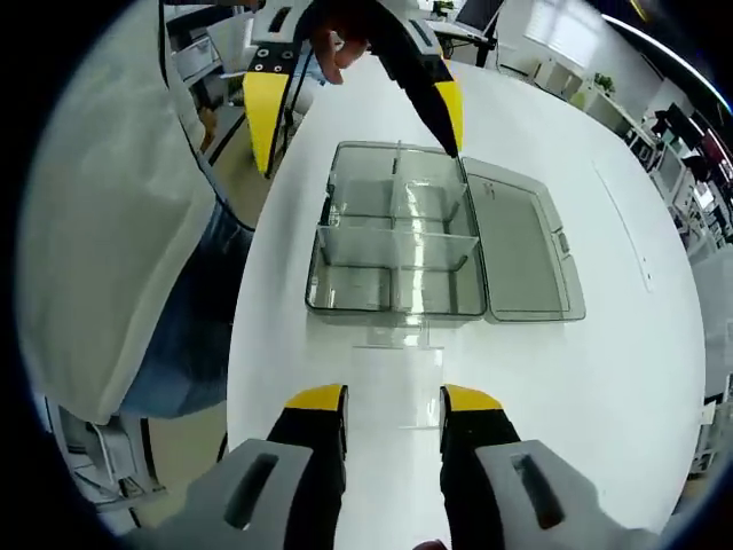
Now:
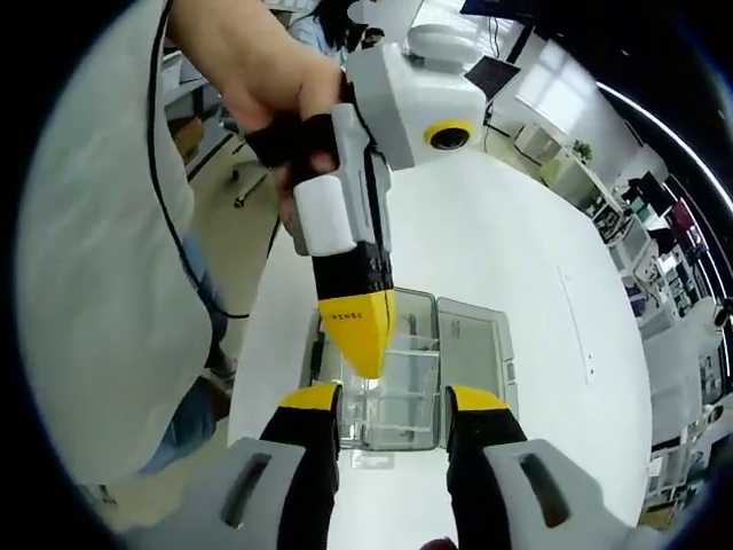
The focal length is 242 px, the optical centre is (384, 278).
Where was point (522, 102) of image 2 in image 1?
[534, 40]
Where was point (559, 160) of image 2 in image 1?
[583, 93]
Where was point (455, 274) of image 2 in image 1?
[482, 155]
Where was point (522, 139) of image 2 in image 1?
[542, 76]
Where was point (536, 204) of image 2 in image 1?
[560, 114]
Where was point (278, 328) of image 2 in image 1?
[293, 211]
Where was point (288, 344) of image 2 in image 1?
[303, 223]
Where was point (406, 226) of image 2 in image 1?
hidden
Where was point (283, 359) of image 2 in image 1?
[297, 238]
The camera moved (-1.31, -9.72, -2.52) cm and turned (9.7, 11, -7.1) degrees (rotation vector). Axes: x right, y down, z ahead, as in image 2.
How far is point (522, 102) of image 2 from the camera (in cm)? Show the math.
In image 1: (534, 40)
Lens distortion: too large to triangulate
Estimated depth: about 303.5 cm
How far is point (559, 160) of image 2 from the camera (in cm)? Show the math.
In image 1: (583, 93)
Lens distortion: too large to triangulate
Estimated depth: about 279.4 cm
